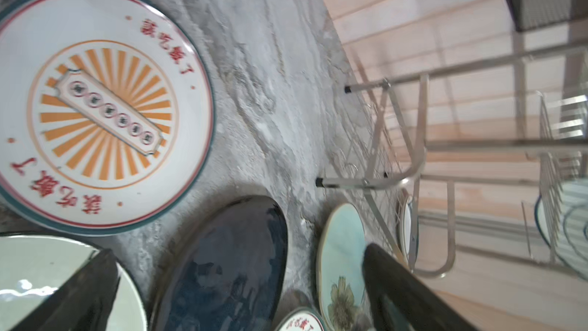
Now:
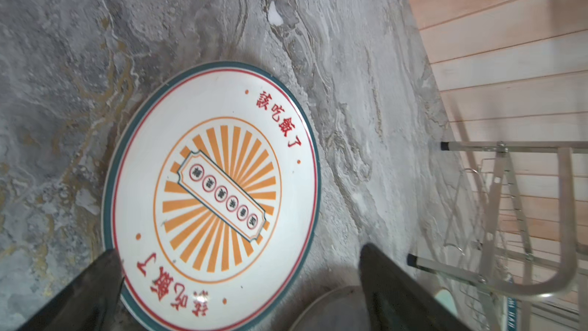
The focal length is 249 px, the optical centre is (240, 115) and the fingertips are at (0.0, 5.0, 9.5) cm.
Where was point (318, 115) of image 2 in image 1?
[216, 51]
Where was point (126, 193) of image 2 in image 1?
out of view
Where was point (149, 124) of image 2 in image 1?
[10, 34]
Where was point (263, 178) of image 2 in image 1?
[156, 101]
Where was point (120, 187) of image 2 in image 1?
out of view
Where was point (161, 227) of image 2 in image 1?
[40, 135]
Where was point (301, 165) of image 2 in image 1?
[195, 91]
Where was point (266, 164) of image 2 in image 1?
[158, 88]
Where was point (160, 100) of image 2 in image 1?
[21, 11]
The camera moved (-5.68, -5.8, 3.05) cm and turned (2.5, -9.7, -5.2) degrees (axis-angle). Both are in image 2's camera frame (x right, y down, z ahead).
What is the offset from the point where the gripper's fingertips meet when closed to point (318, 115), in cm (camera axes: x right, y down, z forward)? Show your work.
Same point in image 1: (216, 51)
Lens distortion: small
Without the rotation = (216, 51) rotated by (-2.5, 9.7, 5.2) degrees = (264, 62)
Shift in x = 264 - 318 = -54 px
Pixels from centre = 264 - 240 = 24 px
Depth = (focal length · move right - pixels from centre · move ahead) / shift = (249 · (-5.68) - 24 · 3.05) / (-54) = (-1414.32 - 73.2) / (-54) = -1487.52 / (-54) = 27.5 cm
Right of the camera = (x - centre x) · depth / focal length = (318 - 240) · 27.5 / 249 = 8.6 cm
Down from the camera = (y - centre y) · depth / focal length = (115 - 115) · 27.5 / 249 = 0.0 cm
Offset = (right, down, depth) - fingertips = (8.6, 0.0, 27.5) - (0.0, 5.0, 9.5) = (8.6, -5.0, 18.0) cm
Between the fingers? no
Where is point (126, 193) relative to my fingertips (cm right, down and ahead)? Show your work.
Same point in image 1: out of view, so can't triangulate
Depth ≈ 14.6 cm
Right of the camera ≈ -6.7 cm
Down from the camera ≈ 4.3 cm
Offset = (right, down, depth) - fingertips = (-6.7, 4.3, 14.6) - (0.0, 5.0, 9.5) = (-6.7, -0.7, 5.1) cm
Between the fingers? no
